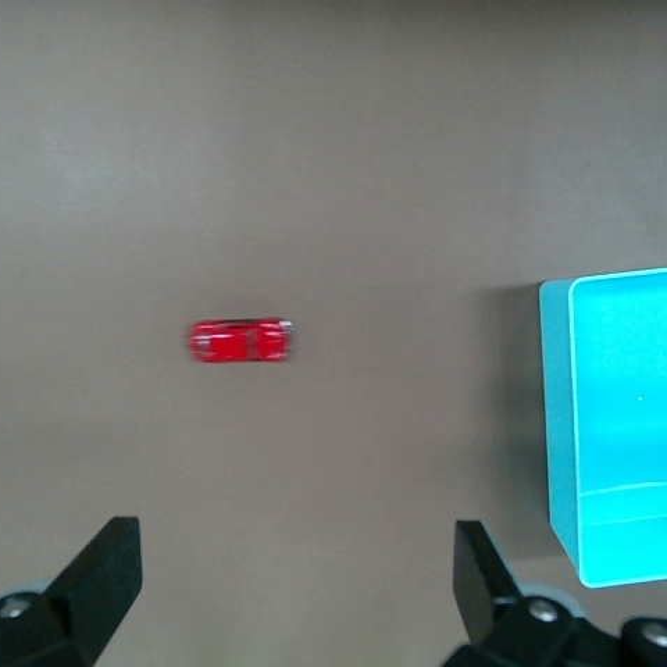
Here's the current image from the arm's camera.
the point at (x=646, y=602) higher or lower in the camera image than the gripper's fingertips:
lower
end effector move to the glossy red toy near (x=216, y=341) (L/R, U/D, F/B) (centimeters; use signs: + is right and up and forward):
(-11.8, 0.5, 42.7)
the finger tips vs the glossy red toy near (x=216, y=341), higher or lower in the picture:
lower
